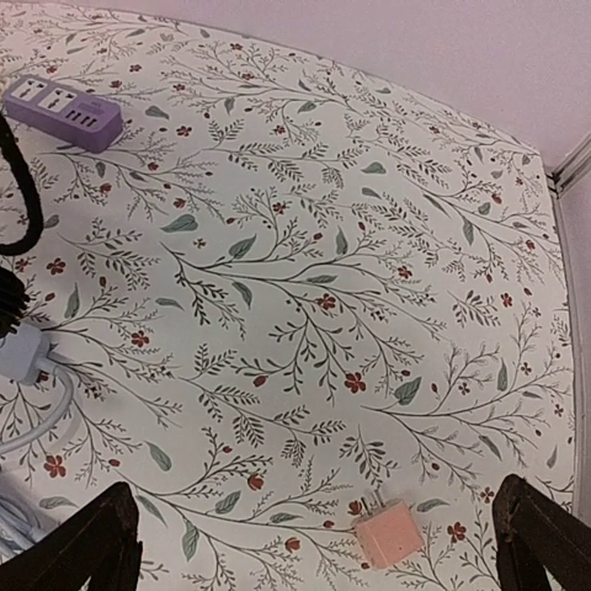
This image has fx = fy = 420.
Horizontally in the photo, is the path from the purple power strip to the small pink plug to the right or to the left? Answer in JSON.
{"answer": "right"}

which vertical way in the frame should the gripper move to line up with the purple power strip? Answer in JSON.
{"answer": "up"}

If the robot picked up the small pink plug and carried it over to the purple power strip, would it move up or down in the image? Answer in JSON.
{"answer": "up"}

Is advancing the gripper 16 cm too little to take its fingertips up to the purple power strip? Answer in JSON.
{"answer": true}

